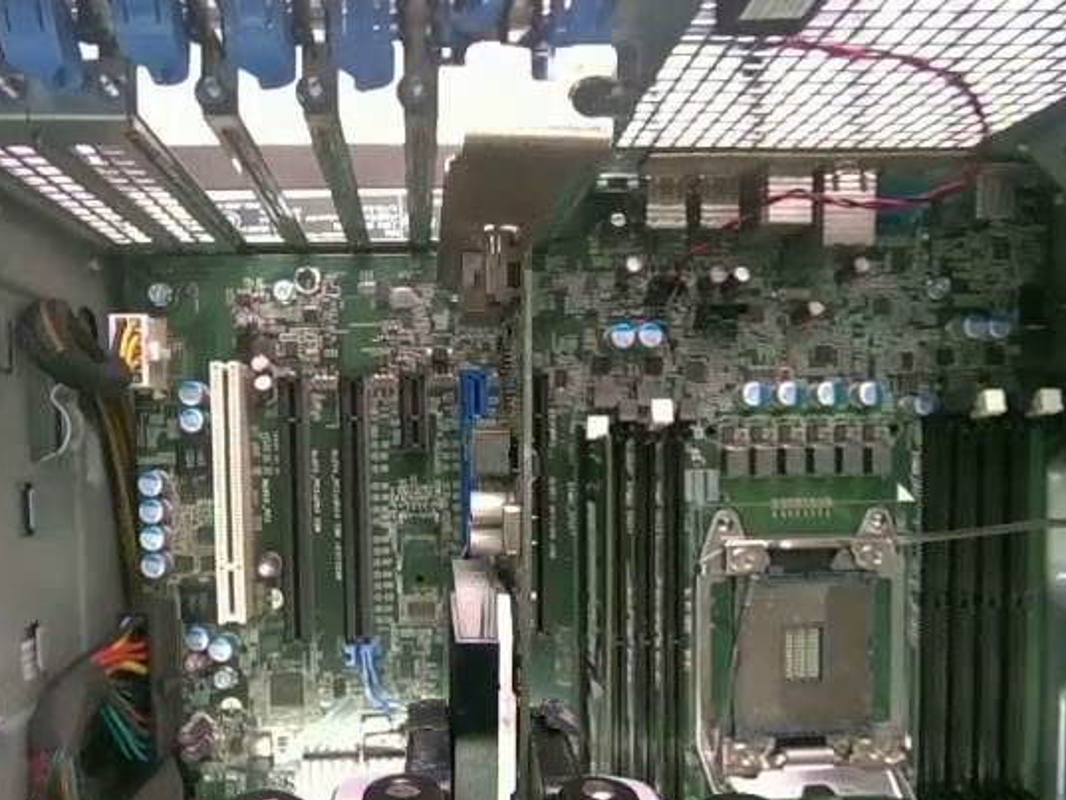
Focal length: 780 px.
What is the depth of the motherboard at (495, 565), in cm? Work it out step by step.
Physical size ≈ 31.5 cm
Opposite edges: (144, 572), (1039, 555)
Size in pixels = √((1039 - 144)² + (572 - 555)²) = 895 px
Depth = focal length × physical size / size in pixels = 780 × 31.5 / 895 = 27.5 cm
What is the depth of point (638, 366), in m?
0.271
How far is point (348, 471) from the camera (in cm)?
26.7
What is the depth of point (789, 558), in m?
0.275
